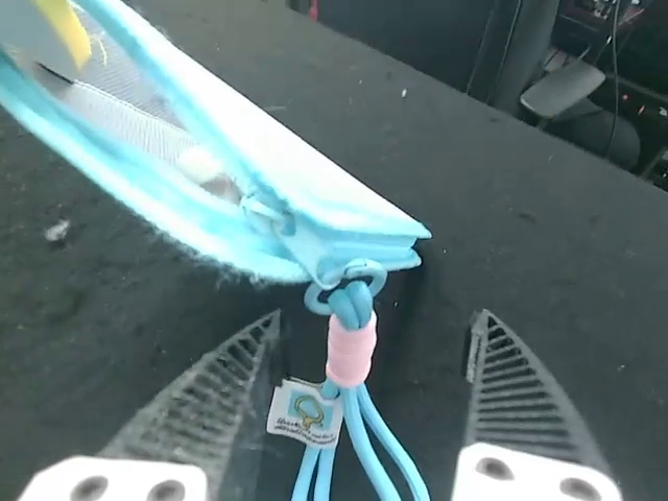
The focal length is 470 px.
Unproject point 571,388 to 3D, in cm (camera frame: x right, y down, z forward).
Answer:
(12.0, 7.0, 23.5)

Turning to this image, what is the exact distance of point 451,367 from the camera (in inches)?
9.12

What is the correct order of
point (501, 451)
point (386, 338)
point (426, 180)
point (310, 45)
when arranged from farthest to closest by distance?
point (310, 45)
point (426, 180)
point (386, 338)
point (501, 451)

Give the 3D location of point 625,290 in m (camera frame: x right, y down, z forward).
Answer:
(0.178, 0.027, 0.284)

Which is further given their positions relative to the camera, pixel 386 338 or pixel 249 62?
pixel 249 62

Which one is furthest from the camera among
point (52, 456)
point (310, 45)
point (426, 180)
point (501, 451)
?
point (310, 45)

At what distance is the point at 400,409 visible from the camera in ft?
0.697

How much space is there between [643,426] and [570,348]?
0.154 ft

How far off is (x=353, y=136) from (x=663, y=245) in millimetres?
222

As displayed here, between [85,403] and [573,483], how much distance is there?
18.1 centimetres

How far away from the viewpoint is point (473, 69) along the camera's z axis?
621 millimetres

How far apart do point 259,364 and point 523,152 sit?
1.054ft

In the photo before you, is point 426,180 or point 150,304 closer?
point 150,304

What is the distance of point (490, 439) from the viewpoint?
87 mm

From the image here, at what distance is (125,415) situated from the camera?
19.1 cm

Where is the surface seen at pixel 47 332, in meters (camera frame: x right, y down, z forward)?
(-0.123, 0.038, 0.208)

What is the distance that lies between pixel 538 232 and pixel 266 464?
22.1 centimetres

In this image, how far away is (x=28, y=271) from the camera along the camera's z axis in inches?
8.93

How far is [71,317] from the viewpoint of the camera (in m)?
0.214

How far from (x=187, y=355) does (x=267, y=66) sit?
0.875ft

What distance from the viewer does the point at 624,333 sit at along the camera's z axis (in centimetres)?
26.2

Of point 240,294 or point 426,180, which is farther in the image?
point 426,180

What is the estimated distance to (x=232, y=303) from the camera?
0.766ft
